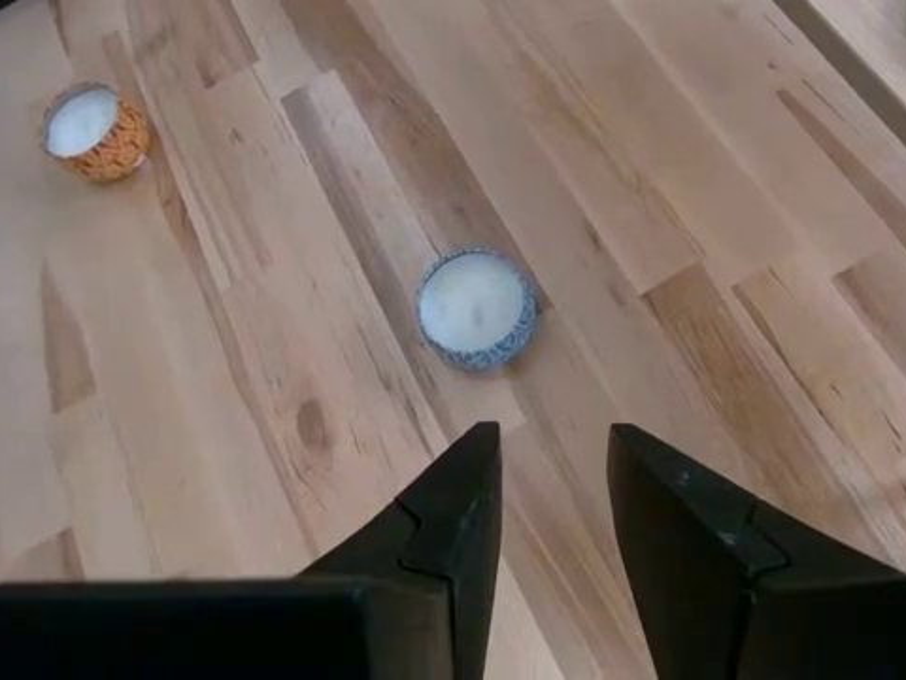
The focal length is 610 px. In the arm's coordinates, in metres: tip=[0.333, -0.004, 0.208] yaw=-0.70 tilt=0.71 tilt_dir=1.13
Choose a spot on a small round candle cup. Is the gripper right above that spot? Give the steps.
Small round candle cup: pixel (93, 129)
Where the gripper would land: (619, 509)
Error right in the image ≈ -0.320 m
Error up in the image ≈ 0.236 m
Image right, in the arm's axes = (cos(yaw), sin(yaw)) = (cos(-0.70), sin(-0.70)) = (0.765, -0.644)
Image up, in the arm's axes = (-sin(yaw), cos(yaw)) = (0.644, 0.765)
Move = error right × image right + error up × image up = -0.320 × (0.765, -0.644) + 0.236 × (0.644, 0.765) = (-0.093, 0.387) m
New position = tip + move = (0.333, -0.004) + (-0.093, 0.387) = (0.240, 0.383) m
Length of the move = √((-0.093)² + 0.387²) = 0.398 m
Lined up (within 0.02 m)? 0.398 ≥ 0.02, so no
